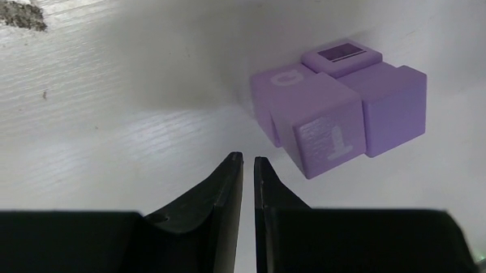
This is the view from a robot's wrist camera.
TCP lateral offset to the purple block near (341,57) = 2 in right
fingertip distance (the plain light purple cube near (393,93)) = 3 in
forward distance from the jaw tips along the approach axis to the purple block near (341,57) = 2 in
